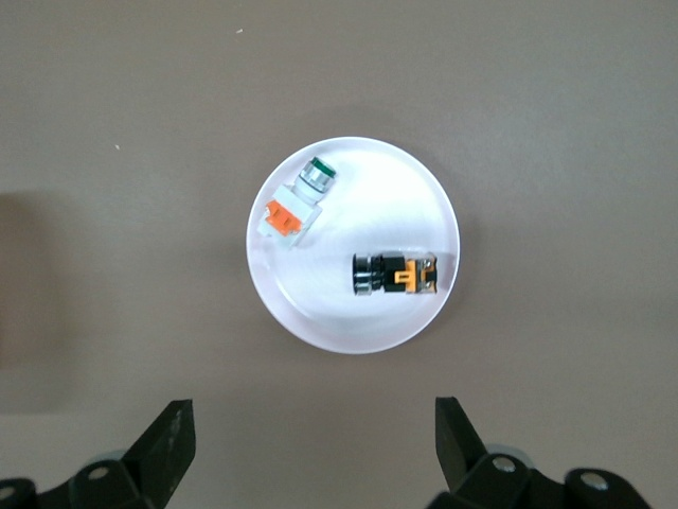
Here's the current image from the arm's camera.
[INFO] point (322, 493) depth: 16.0 inches
[INFO] point (16, 322) distance to camera: 18.4 inches
[INFO] farther from camera (point (552, 371) vs point (11, 276)): point (11, 276)
[INFO] point (549, 365) depth from viewpoint: 13.4 inches
[INFO] distance camera to point (606, 459): 13.4 inches
[INFO] real distance point (322, 493) to point (16, 322): 15.6 inches
[INFO] point (33, 452) depth from viewpoint: 19.3 inches
[INFO] point (549, 365) to point (11, 276) dist: 22.3 inches
